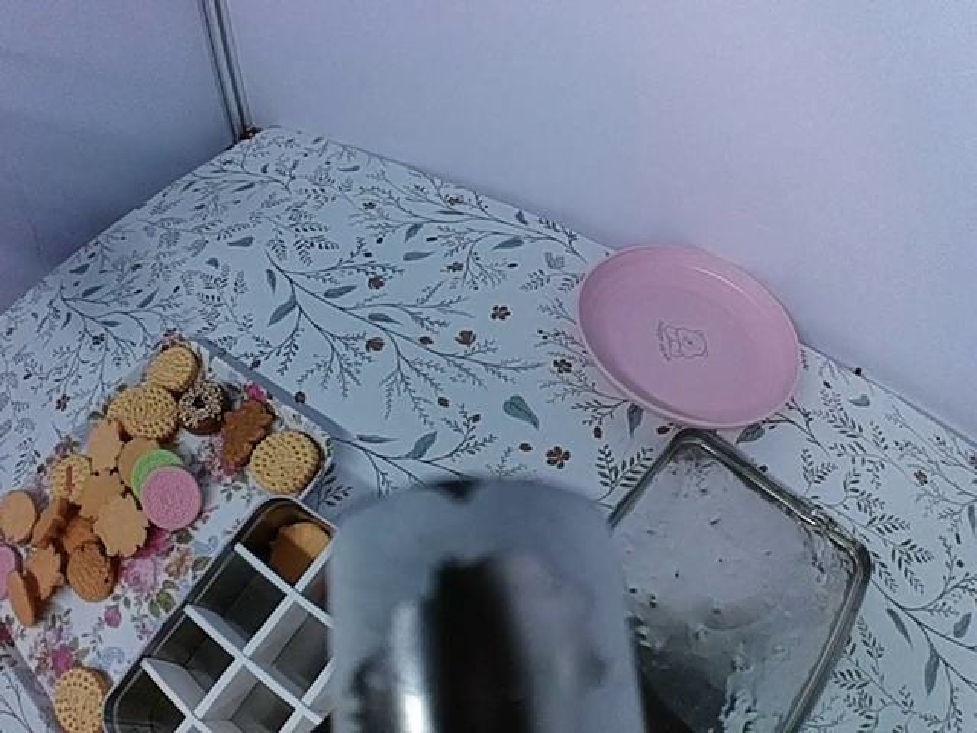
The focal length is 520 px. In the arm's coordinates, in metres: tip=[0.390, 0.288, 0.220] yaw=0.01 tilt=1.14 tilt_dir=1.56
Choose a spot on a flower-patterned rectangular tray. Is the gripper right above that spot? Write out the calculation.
Flower-patterned rectangular tray: at (93, 634)
Spot straight below the gripper: (486, 695)
Offset right in the picture ≈ -0.264 m
Offset up in the picture ≈ 0.003 m
Picture right, in the arm's axes = (cos(yaw), sin(yaw)) = (cos(0.01), sin(0.01)) = (1.000, 0.010)
Picture up, in the arm's axes = (-sin(yaw), cos(yaw)) = (-0.010, 1.000)
Move = offset right × picture right + offset up × picture up = -0.264 × (1.000, 0.010) + 0.003 × (-0.010, 1.000) = (-0.264, 0.000) m
New position = tip + move = (0.390, 0.288) + (-0.264, 0.000) = (0.126, 0.288) m
Distance to move = √((-0.264)² + 0.000²) = 0.264 m
Lined up (within 0.02 m)? 0.264 ≥ 0.02, so no
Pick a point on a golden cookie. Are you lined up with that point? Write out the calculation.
Golden cookie: at (286, 458)
Spot straight below the gripper: (486, 695)
Offset right in the picture ≈ -0.135 m
Offset up in the picture ≈ 0.145 m
Picture right, in the arm's axes = (cos(yaw), sin(yaw)) = (cos(0.01), sin(0.01)) = (1.000, 0.010)
Picture up, in the arm's axes = (-sin(yaw), cos(yaw)) = (-0.010, 1.000)
Move = offset right × picture right + offset up × picture up = -0.135 × (1.000, 0.010) + 0.145 × (-0.010, 1.000) = (-0.136, 0.144) m
New position = tip + move = (0.390, 0.288) + (-0.136, 0.144) = (0.254, 0.432) m
Distance to move = √((-0.136)² + 0.144²) = 0.198 m
Lined up (within 0.02 m)? 0.198 ≥ 0.02, so no
